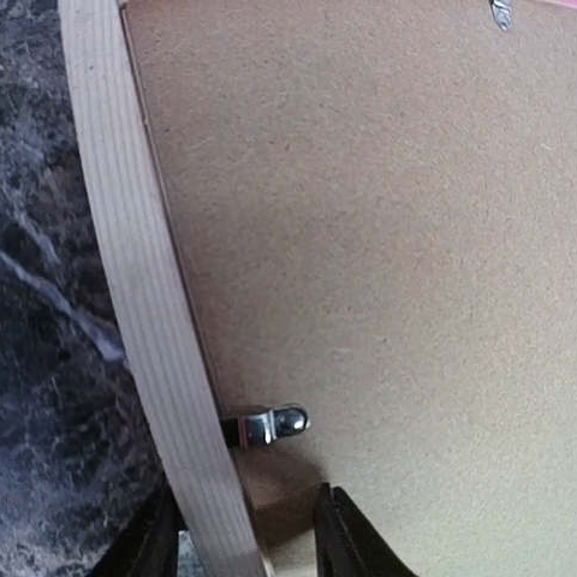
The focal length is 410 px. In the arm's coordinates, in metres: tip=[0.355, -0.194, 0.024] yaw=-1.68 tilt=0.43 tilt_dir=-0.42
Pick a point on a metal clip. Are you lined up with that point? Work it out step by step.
Metal clip: pixel (260, 429)
Going straight down, the gripper lands at: (244, 501)
Gap right in the image ≈ 0.006 m
Gap up in the image ≈ 0.017 m
Image right, in the arm's axes = (cos(yaw), sin(yaw)) = (cos(-1.68), sin(-1.68)) = (-0.109, -0.994)
Image up, in the arm's axes = (-sin(yaw), cos(yaw)) = (0.994, -0.109)
Move = gap right * image right + gap up * image up = 0.006 * (-0.109, -0.994) + 0.017 * (0.994, -0.109) = (0.016, -0.008) m
New position = tip + move = (0.355, -0.194) + (0.016, -0.008) = (0.371, -0.202) m
Length of the move = sqrt(0.016^2 + (-0.008)^2) = 0.018 m
Lined up (within 0.02 m)? 0.018 < 0.02, so yes
